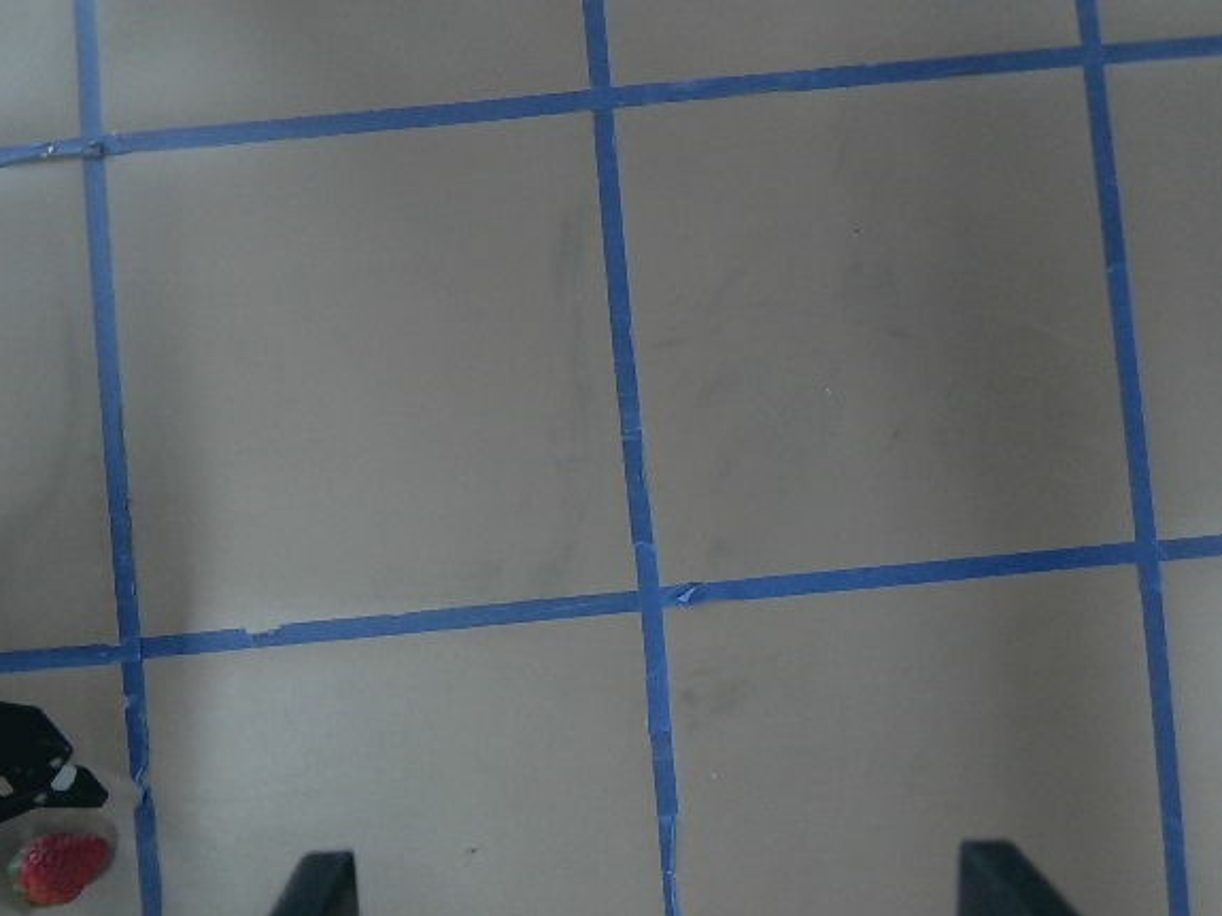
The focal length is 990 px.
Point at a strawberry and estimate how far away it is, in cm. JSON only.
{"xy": [56, 866], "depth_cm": 43.2}
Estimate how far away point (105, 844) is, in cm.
45.5
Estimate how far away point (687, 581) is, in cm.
46.1
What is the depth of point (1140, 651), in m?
0.462
